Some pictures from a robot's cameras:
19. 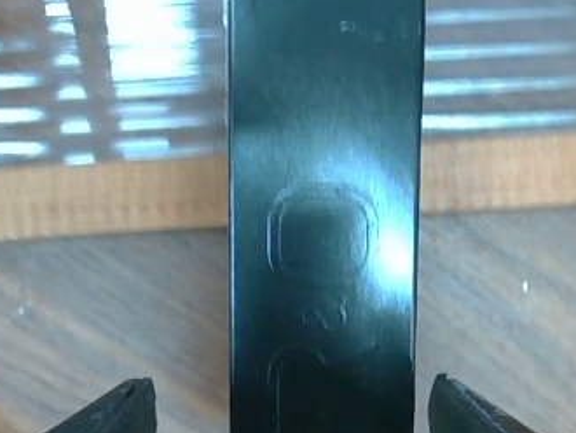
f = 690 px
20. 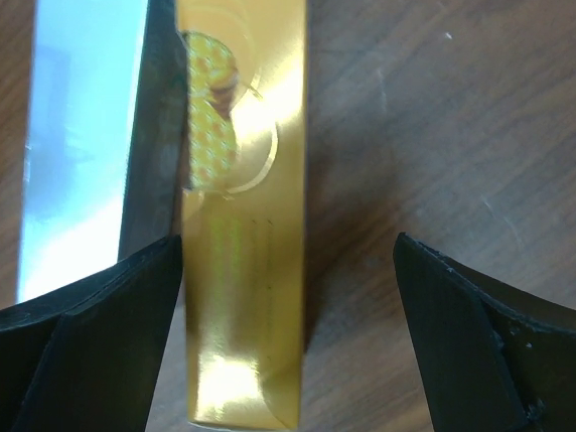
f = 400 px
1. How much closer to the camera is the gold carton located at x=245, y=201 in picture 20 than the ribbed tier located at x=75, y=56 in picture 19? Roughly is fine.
8 centimetres
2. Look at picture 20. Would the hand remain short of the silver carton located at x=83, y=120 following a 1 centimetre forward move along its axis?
yes
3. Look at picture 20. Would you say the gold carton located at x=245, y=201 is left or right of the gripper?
left
